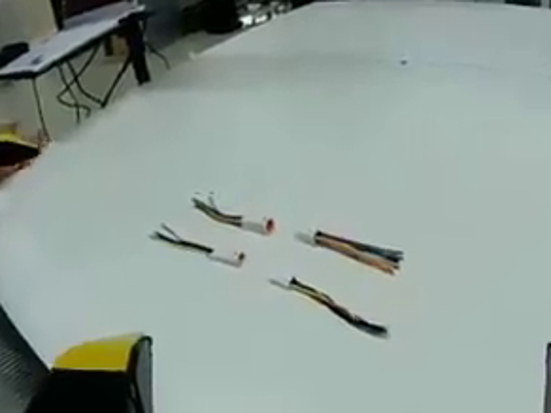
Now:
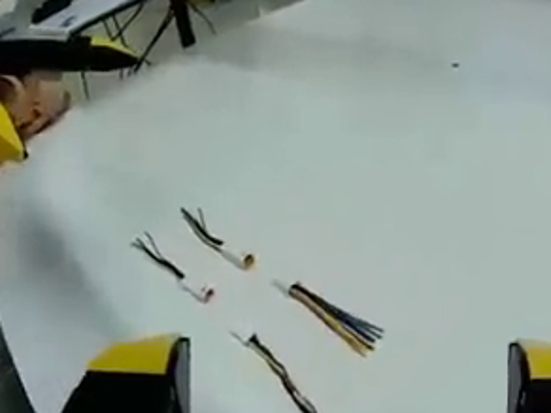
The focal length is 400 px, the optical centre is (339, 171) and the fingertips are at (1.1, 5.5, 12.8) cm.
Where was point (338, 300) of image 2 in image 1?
[358, 238]
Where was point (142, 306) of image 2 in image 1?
[175, 282]
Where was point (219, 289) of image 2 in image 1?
[249, 252]
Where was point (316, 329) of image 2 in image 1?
[345, 263]
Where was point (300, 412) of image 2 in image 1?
[350, 324]
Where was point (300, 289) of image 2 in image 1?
[323, 235]
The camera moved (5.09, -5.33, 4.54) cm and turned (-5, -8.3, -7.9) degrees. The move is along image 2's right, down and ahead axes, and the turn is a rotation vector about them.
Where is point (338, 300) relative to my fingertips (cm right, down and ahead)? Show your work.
In image 1: (358, 238)
Lens distortion: small
Without the rotation = (358, 238) rotated by (5, 8.3, 7.9) degrees = (409, 209)
Disparity in y = 209 - 300 = -91 px
Pixels from centre = 209 - 171 = 38 px
Depth = (focal length * move down - pixels from centre * move ahead) / disparity = (400 * (-5.33) - 38 * 4.54) / (-91) = (-2132 - 172.52) / (-91) = -2304.52 / (-91) = 25.3 cm
Right of the camera ≈ -0.1 cm
Down from the camera ≈ 8.5 cm
Offset = (right, down, depth) - fingertips = (-0.1, 8.5, 25.3) - (1.1, 5.5, 12.8) = (-1.2, 3.0, 12.5) cm
If I closed now, would that point be between the fingertips? no
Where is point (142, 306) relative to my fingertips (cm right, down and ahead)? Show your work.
In image 1: (175, 282)
Lens distortion: too large to triangulate
Depth by eye ≈ 24.8 cm
Right of the camera ≈ -14.0 cm
Down from the camera ≈ 9.6 cm
Offset = (right, down, depth) - fingertips = (-14.0, 9.6, 24.8) - (1.1, 5.5, 12.8) = (-15.1, 4.1, 12.0) cm
If I closed now, would that point be between the fingertips? no
